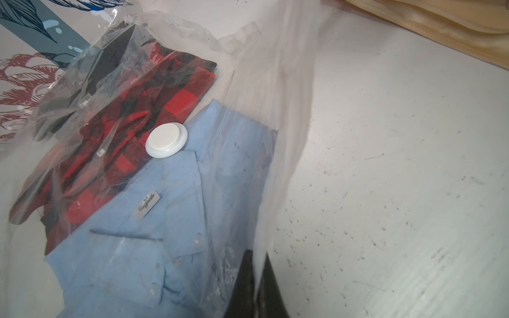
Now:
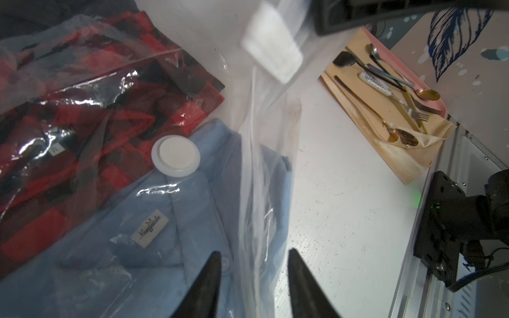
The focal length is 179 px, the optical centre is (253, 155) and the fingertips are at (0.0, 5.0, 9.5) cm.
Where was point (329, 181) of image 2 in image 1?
[352, 140]
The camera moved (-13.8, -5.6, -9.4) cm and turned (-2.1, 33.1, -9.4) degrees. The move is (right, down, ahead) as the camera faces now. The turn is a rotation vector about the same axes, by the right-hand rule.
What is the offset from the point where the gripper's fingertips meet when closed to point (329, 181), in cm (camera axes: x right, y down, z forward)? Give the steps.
Match in image 1: (352, 140)
Lens distortion: small
Without the rotation = (352, 140) rotated by (2.1, -33.1, 9.4) degrees = (242, 142)
Shift in x = 242 - 329 = -87 px
Pixels from centre = 242 - 253 = -11 px
Depth = (focal length * move right - pixels from centre * move ahead) / shift = (179 * (-13.8) - (-11) * (-9.4)) / (-87) = (-2470.2 - 103.4) / (-87) = -2573.6 / (-87) = 29.6 cm
Right of the camera ≈ 12.7 cm
Down from the camera ≈ 4.0 cm
From the fingertips = (right, down, depth) - fingertips = (12.7, 4.0, 29.6) - (0.0, 5.0, 9.5) = (12.7, -1.0, 20.1) cm
Would the fingertips close on that exact spot? no
